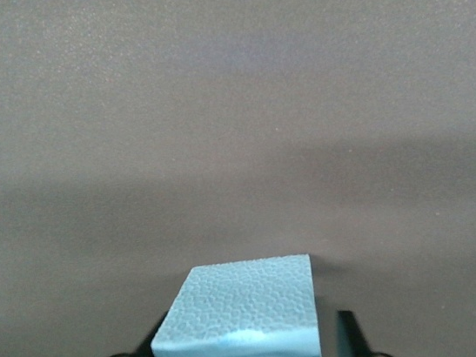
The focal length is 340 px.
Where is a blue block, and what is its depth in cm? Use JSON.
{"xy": [236, 347], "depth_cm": 11.3}
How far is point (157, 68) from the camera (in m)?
0.141
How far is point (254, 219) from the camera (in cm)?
16.2
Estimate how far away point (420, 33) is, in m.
0.137
